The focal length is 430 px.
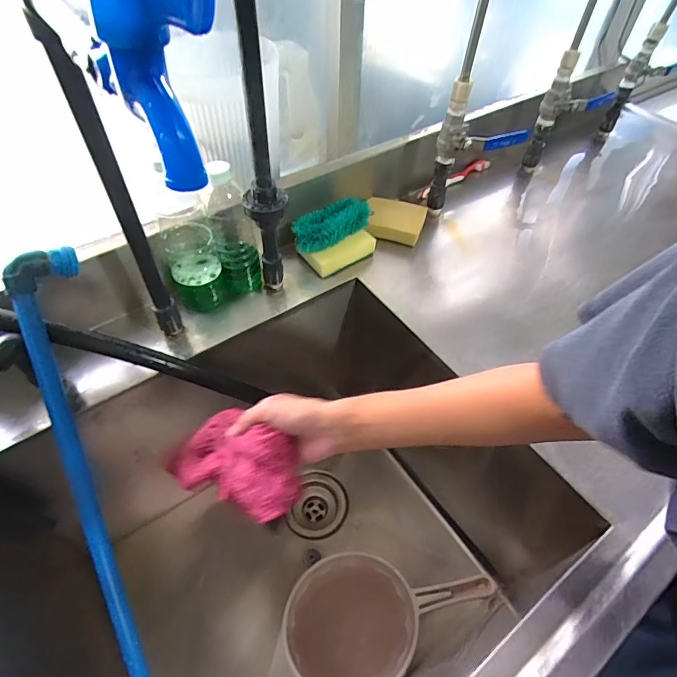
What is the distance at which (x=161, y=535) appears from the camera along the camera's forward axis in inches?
27.90

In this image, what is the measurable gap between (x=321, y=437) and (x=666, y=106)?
4.340 ft

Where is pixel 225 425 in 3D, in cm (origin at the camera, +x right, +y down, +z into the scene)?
(-12.3, 9.5, 46.8)

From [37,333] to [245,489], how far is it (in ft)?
0.88

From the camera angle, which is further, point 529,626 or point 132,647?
point 132,647

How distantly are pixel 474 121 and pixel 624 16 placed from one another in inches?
17.51

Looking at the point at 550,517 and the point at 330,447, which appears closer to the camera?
the point at 330,447

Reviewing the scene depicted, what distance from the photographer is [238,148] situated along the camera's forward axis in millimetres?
539

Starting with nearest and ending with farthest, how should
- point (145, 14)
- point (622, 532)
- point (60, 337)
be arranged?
point (145, 14) → point (622, 532) → point (60, 337)

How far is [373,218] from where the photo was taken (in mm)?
657

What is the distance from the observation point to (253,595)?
68.1cm

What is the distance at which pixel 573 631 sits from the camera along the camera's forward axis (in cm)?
36.3

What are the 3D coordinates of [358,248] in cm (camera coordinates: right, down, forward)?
(3.1, -13.5, 64.7)

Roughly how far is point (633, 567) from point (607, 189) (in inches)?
35.86

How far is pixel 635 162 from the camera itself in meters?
0.98

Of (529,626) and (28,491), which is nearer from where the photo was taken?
(529,626)

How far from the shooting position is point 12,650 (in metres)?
0.51

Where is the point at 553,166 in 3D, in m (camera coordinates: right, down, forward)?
(0.468, -0.373, 0.935)

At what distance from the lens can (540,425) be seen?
1.293 ft

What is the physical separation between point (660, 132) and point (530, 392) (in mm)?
895

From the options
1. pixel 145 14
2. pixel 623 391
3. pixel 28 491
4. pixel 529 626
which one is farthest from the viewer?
pixel 28 491

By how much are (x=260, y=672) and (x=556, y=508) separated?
19.80 inches

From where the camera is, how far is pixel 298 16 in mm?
564
